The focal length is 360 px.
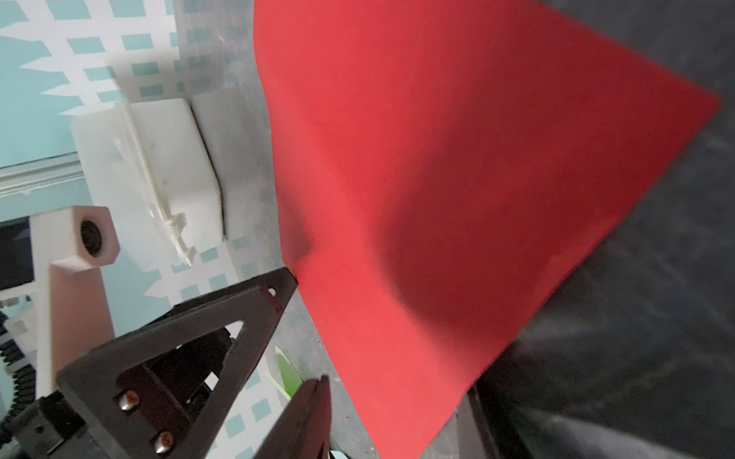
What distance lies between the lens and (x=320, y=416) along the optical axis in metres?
0.085

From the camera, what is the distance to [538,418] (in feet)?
0.265

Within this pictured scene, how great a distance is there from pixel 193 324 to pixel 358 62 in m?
0.132

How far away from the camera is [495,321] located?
0.268 ft

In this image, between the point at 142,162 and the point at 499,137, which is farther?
the point at 142,162

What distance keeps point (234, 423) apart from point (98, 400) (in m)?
0.633

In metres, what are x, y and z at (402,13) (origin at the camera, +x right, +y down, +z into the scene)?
(0.008, -0.044, 0.074)

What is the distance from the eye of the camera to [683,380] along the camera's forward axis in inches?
1.99

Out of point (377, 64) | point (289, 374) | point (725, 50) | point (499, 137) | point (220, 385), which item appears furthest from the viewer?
point (289, 374)

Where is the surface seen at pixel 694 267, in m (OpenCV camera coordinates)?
(0.042, 0.005, 0.044)

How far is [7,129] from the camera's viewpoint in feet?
1.718

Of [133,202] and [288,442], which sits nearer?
[288,442]

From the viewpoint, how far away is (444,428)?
0.124 m

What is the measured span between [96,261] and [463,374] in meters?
0.201

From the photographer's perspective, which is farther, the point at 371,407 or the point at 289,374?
the point at 289,374

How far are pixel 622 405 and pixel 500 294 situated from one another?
26mm

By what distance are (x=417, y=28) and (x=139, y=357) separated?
0.163 meters

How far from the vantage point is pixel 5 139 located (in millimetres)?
544

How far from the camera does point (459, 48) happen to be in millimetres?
65

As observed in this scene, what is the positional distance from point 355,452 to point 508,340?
0.216 meters

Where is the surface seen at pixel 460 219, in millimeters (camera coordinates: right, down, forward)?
(21, -2, 80)

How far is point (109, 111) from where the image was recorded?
0.448 m

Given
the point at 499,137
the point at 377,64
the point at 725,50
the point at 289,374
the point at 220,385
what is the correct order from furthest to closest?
the point at 289,374, the point at 220,385, the point at 377,64, the point at 499,137, the point at 725,50
